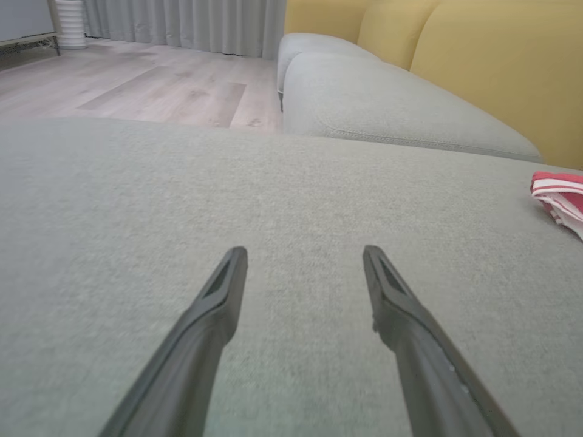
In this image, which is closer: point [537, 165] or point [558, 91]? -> point [537, 165]
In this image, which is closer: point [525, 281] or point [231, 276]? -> point [231, 276]
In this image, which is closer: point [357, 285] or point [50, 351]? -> point [50, 351]
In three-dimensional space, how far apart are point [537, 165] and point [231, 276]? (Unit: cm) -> 52.6
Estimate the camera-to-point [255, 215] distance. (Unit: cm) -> 22.6
